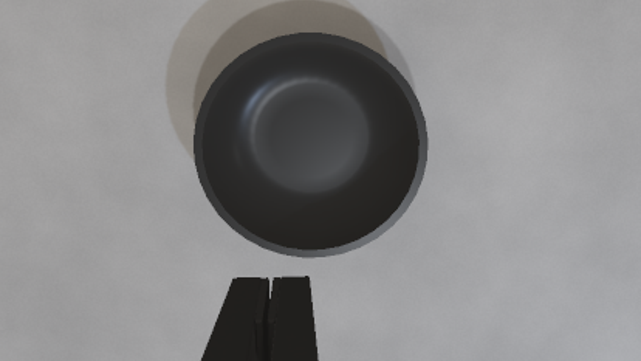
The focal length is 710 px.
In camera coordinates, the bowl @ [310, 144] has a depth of 10.2 inches.
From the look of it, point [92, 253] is 10.9 inches from the camera.
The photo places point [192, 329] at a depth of 11.3 inches.
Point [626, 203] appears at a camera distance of 10.6 inches.
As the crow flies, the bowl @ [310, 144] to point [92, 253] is 3.7 inches.
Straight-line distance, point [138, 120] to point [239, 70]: 1.9 inches.
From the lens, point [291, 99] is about 9.9 inches away.
